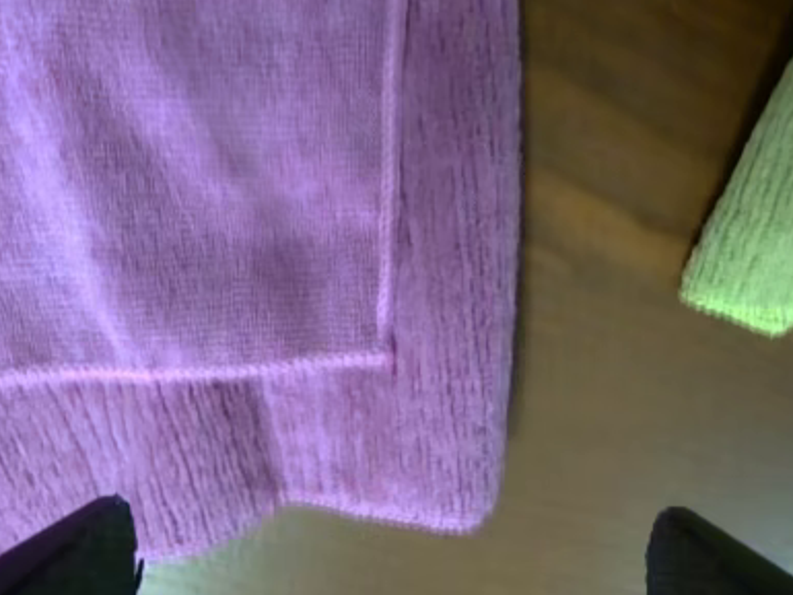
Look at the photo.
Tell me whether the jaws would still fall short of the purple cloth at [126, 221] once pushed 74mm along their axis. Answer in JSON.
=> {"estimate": true}
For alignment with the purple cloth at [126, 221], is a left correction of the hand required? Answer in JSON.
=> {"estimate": true}
